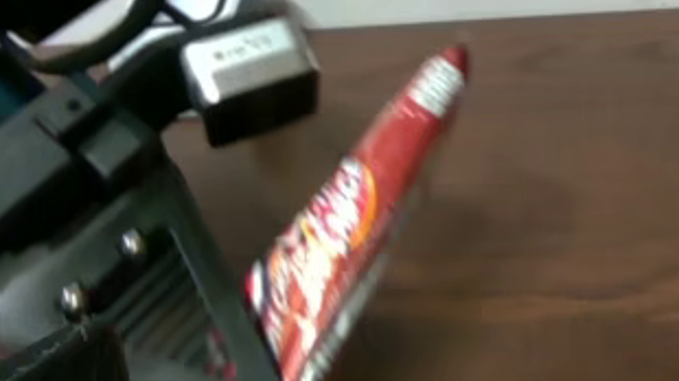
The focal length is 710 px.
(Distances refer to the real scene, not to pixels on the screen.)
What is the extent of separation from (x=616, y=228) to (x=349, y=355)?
0.15 m

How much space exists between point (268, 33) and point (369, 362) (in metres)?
0.15

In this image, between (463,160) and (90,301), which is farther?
(463,160)

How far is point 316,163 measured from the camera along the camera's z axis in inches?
17.77

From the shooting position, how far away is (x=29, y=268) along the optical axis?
8.36 inches

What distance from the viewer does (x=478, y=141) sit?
0.44m

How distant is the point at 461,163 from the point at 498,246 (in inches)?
3.08

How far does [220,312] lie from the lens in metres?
0.22

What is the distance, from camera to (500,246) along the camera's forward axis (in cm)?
35.5

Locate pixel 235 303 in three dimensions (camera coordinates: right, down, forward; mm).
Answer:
(-29, 33, 224)

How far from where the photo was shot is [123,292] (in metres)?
0.22

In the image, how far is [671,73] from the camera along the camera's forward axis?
0.46m

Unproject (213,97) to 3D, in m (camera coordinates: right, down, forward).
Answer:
(-0.039, -0.031, 0.239)

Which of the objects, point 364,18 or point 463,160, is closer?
point 463,160

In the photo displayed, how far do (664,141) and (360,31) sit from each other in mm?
293

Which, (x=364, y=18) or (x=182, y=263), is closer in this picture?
(x=182, y=263)

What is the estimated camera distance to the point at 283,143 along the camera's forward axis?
18.85 inches

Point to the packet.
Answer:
(331, 266)
